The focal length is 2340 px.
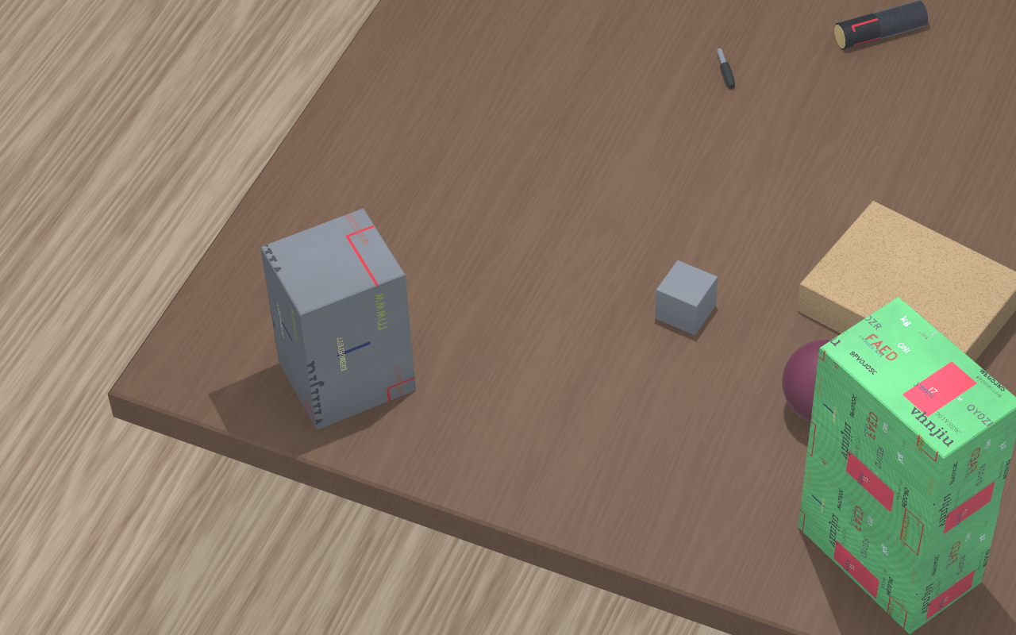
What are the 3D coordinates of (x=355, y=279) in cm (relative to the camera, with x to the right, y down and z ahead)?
(-9.8, -2.5, 150.3)

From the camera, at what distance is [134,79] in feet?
9.532

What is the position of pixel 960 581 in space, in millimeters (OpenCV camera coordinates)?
(282, 164, 1459)

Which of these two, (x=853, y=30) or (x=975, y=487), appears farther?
(x=853, y=30)

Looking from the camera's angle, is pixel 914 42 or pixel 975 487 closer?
pixel 975 487

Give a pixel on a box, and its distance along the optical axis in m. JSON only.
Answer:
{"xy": [906, 463], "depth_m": 1.358}

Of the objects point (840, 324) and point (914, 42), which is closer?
point (840, 324)

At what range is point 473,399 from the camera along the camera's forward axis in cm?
159.1

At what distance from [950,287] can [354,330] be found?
0.412m

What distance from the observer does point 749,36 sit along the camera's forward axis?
5.949 feet

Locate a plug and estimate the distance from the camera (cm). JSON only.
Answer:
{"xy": [726, 70], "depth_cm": 177.9}

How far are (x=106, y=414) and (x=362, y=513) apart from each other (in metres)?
0.317

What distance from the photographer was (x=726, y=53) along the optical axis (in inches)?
70.93

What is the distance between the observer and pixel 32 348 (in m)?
2.631

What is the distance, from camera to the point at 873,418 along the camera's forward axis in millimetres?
1364

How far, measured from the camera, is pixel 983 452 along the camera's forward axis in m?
1.352

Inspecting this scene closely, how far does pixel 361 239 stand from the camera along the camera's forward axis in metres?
1.525

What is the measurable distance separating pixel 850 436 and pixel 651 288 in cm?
28.9

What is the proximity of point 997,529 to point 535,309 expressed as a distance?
0.354 m
